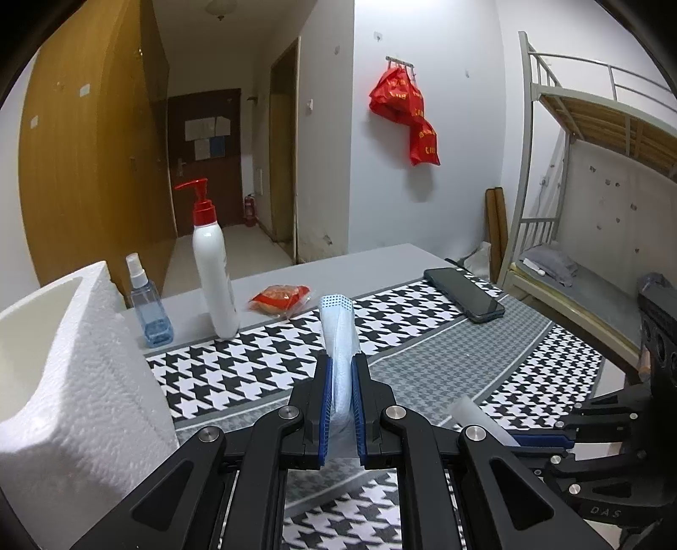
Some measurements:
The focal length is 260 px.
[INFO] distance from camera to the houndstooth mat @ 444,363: 287 mm.
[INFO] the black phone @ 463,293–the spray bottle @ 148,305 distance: 476 mm.
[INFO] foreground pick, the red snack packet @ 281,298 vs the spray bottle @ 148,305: The spray bottle.
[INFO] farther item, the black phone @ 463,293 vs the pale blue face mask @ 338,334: The black phone.
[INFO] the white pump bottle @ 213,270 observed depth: 270 mm.
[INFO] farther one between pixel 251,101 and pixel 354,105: Pixel 251,101.
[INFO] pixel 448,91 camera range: 1240 mm.
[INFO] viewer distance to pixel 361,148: 1209 mm.
